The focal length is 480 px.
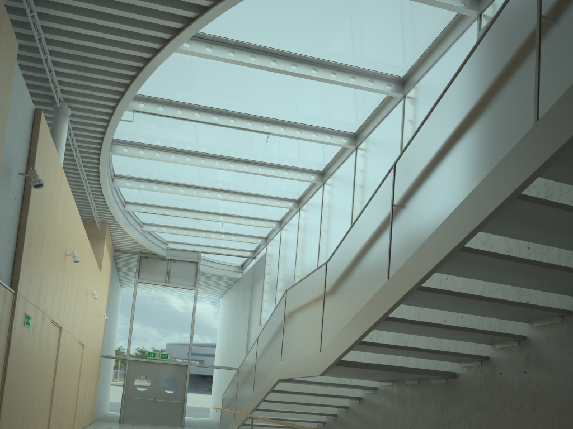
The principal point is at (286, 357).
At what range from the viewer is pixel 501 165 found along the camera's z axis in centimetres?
261

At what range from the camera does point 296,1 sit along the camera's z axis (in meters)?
5.72

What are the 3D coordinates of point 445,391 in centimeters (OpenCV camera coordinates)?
(182, 40, 544)

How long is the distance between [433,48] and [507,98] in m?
4.82

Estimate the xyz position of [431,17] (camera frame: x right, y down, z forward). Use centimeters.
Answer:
(182, -425, 596)

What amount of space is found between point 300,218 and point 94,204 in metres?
5.01

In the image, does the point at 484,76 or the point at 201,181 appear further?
the point at 201,181

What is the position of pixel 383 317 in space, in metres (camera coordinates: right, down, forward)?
(0.77, -0.31, 3.79)

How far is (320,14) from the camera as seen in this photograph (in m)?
5.92

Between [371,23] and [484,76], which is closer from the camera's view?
[484,76]

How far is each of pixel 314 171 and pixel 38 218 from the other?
6422 millimetres

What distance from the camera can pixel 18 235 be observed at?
16.8 feet

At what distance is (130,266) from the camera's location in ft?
51.8

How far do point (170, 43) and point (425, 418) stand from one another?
5479 millimetres

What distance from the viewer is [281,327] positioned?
6671mm

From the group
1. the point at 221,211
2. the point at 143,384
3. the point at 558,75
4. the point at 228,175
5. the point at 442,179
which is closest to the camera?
the point at 558,75

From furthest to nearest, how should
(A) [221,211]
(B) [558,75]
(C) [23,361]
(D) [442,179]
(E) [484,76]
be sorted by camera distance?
(A) [221,211] → (C) [23,361] → (D) [442,179] → (E) [484,76] → (B) [558,75]

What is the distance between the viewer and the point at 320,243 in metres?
10.3

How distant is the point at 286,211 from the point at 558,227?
34.8 feet

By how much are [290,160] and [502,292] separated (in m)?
6.57

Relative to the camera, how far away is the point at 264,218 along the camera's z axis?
13.6 meters

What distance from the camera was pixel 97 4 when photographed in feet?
17.1

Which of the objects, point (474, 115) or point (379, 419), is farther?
point (379, 419)
